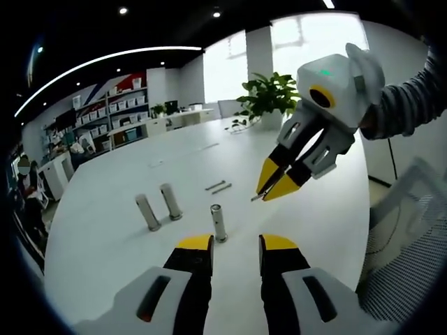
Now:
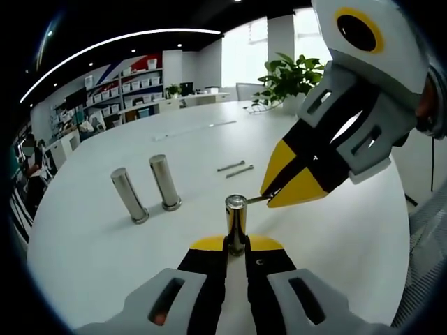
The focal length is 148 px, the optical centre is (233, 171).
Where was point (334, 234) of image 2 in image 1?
[290, 227]
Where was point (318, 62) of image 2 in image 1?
[290, 78]
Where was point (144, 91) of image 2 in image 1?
[131, 111]
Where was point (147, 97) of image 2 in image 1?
[134, 117]
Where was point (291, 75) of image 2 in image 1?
[266, 94]
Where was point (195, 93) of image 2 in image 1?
[180, 111]
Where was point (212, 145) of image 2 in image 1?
[200, 169]
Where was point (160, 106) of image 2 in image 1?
[147, 127]
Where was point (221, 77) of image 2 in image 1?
[204, 93]
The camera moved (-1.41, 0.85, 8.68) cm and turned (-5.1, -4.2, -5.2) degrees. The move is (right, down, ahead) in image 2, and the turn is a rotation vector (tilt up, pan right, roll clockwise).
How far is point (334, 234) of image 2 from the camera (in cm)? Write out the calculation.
In image 1: (290, 227)
Lens distortion: too large to triangulate
Estimated depth ≈ 12.5 cm
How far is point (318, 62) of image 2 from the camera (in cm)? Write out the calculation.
In image 1: (290, 78)
Lens distortion: too large to triangulate
Estimated depth ≈ 51.2 cm
